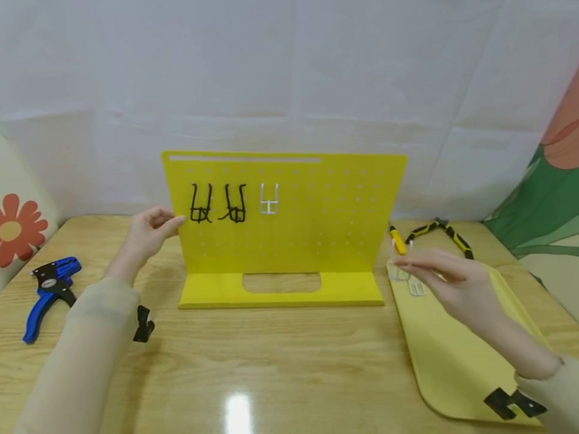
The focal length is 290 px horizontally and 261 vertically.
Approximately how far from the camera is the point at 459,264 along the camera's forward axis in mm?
322

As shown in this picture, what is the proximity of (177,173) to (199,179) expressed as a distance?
0.032m

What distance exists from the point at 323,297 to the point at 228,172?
0.971 ft

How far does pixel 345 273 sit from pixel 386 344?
0.155 meters

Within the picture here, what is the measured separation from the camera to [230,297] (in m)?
0.516

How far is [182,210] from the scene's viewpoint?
46.7 centimetres

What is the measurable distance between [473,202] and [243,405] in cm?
65.9

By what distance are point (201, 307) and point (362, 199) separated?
33.7 centimetres

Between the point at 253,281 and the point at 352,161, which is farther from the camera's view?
the point at 253,281

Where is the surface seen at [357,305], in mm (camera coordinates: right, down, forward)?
(120, 173, 526)

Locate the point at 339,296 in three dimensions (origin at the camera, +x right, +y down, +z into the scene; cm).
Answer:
(9.0, 16.0, 53.7)

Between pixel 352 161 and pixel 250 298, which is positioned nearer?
pixel 352 161

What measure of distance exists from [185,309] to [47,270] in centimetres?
26.9

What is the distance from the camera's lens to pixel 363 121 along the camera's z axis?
58.5 cm

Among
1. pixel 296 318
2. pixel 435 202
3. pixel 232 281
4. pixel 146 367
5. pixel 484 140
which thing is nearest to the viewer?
pixel 146 367

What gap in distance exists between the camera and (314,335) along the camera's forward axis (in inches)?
18.59

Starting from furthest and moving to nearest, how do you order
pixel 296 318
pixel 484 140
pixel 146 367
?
pixel 484 140 > pixel 296 318 > pixel 146 367

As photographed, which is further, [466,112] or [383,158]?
[466,112]

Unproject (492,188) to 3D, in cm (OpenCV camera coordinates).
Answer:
(45.4, -7.0, 67.1)

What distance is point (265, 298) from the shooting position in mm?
521

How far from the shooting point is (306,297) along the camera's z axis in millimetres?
532

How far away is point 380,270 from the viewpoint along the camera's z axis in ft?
1.931

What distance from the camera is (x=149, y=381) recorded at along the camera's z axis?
39.4cm
